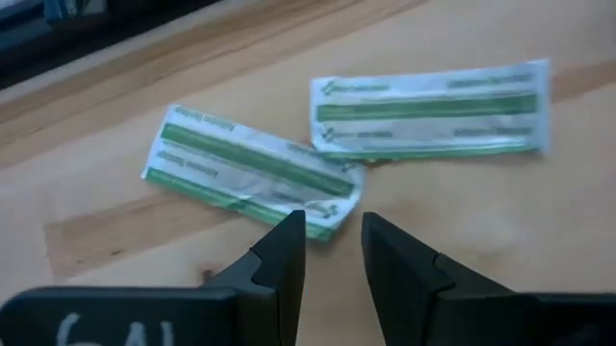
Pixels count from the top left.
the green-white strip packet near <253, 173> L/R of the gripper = left
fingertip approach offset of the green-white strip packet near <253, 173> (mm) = 34
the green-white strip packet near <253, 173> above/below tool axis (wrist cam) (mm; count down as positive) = -9
